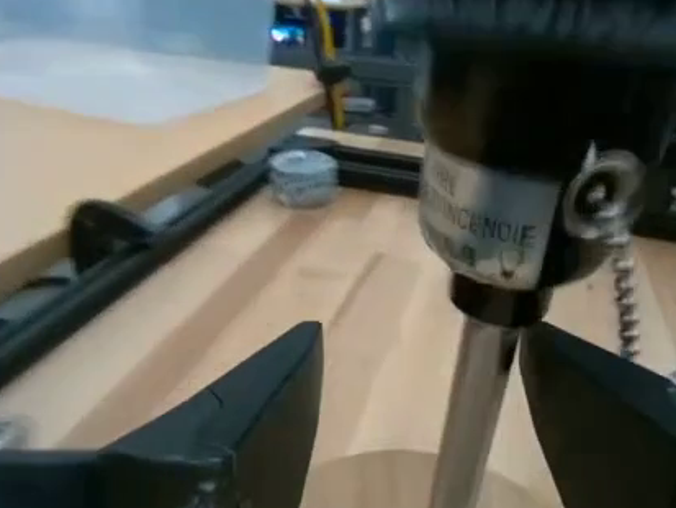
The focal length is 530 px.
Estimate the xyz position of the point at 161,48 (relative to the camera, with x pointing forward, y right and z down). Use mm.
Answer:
(593, -193, -225)

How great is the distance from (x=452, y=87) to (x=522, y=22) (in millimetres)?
13

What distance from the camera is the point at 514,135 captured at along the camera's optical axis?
0.08 meters

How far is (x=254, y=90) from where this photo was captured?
75.3cm

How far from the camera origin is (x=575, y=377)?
0.08 m

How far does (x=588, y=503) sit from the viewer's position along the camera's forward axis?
3.01 inches

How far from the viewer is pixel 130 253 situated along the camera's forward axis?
14.92 inches

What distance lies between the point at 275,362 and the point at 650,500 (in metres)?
0.05

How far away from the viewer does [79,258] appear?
380 millimetres

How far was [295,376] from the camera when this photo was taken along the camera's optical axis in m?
0.08

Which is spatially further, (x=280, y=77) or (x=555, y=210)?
(x=280, y=77)

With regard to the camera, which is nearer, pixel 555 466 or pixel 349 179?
pixel 555 466

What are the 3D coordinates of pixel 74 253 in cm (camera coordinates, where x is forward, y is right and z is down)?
(38.4, -18.4, -0.1)

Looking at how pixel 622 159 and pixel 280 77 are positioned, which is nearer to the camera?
pixel 622 159

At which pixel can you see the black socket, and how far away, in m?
(568, 169), 0.078 m

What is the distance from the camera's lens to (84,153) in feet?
1.73

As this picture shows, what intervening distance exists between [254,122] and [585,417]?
610mm

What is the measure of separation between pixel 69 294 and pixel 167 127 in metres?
0.32
